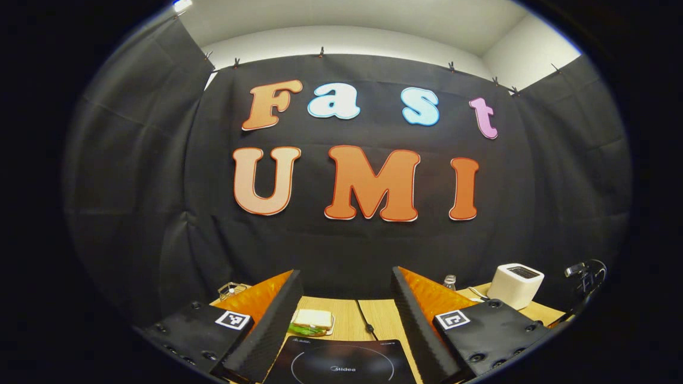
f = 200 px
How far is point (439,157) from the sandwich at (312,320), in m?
0.787
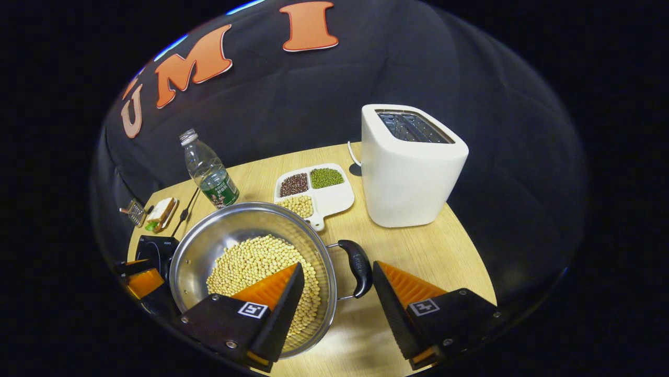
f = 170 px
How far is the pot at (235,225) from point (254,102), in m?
0.438
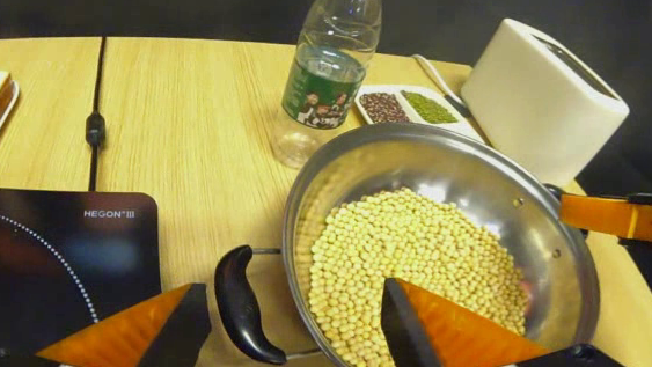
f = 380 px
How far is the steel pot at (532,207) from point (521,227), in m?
0.023
